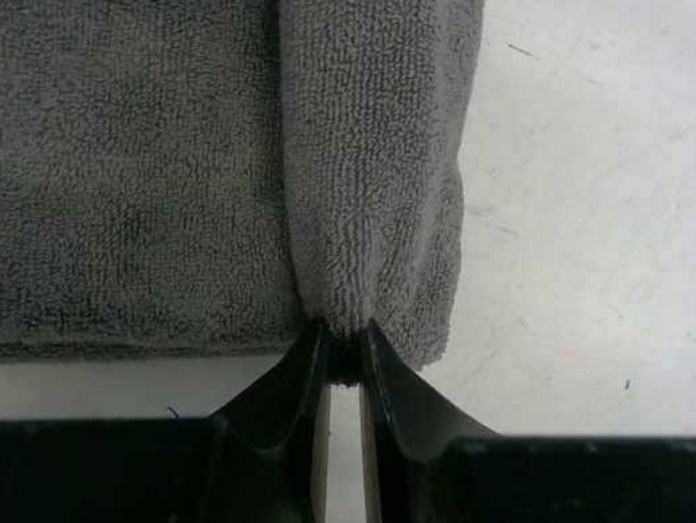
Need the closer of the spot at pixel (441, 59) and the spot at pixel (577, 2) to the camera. the spot at pixel (441, 59)
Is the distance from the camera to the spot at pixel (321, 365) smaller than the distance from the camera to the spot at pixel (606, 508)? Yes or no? no
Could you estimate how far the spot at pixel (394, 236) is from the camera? 0.139 meters
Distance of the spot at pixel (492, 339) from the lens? 0.197 meters
